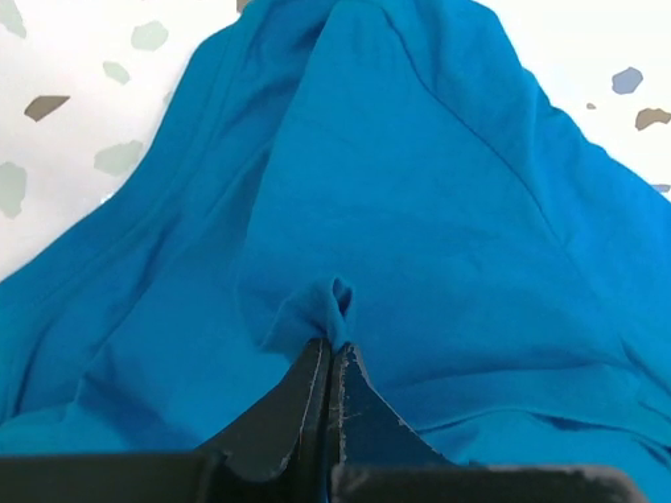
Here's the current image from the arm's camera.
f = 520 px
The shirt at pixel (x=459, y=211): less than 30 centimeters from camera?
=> Yes.
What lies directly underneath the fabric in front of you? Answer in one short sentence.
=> A white surface with a speckled, terrazzo-like pattern is under the fabric.
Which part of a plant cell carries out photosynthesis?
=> The chloroplast
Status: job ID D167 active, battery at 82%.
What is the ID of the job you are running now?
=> D167
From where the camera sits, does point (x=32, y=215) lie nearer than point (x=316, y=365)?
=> No.
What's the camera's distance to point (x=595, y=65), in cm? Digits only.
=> 23.2
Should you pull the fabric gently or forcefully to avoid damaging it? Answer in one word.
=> Gently
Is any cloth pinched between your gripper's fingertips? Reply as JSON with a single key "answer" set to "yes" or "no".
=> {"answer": "yes"}
